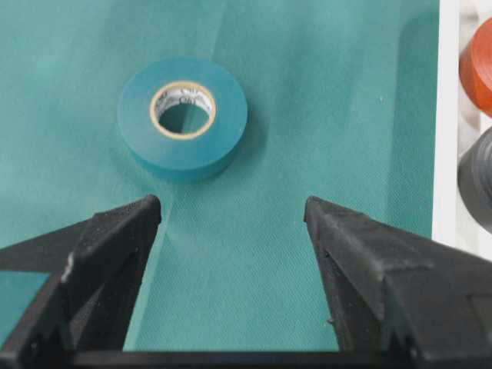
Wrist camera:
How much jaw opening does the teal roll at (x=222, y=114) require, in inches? 2.8in
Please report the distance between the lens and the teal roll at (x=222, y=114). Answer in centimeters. 27.9cm
